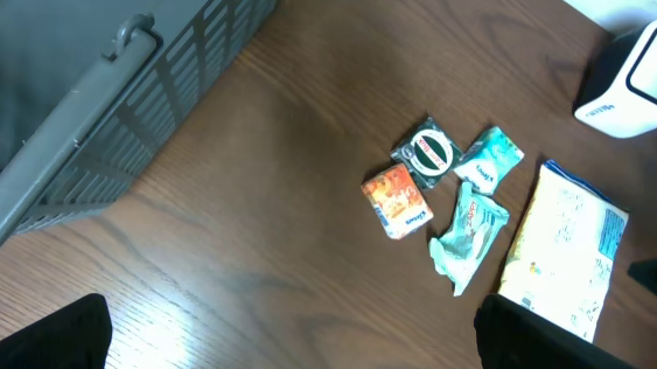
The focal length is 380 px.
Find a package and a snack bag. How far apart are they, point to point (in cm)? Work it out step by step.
Package: pixel (563, 250), depth ~ 45.1 cm
Snack bag: pixel (392, 192), depth ~ 43.0 cm
Difference in the image plane ~ 22.4 cm
Depth difference = 45.1 - 43.0 = 2.1 cm
Straight-line distance = sqrt(difference in the image plane**2 + depth difference**2) = sqrt(22.4**2 + 2.1**2) = 22.5 cm
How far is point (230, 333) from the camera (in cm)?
41.5
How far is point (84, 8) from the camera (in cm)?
40.5
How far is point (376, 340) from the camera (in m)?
0.438
